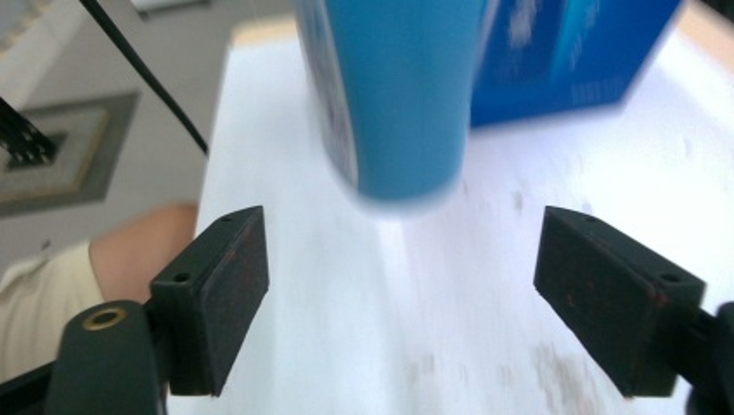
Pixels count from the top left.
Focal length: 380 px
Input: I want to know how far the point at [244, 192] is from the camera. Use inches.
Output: 12.9
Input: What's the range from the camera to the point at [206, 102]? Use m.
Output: 1.501
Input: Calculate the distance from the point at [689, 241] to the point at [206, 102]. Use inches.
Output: 62.0
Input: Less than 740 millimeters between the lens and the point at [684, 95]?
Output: Yes.
